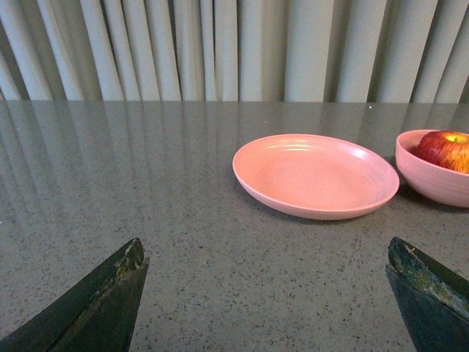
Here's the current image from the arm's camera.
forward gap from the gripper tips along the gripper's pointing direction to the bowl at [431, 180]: 180 mm
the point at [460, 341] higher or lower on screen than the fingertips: lower
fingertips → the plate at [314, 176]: 292 mm
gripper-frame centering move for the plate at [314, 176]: right: 95 mm and down: 115 mm
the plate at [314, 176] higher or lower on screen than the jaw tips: higher
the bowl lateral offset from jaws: right: 194 mm
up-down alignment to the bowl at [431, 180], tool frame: down: 80 mm
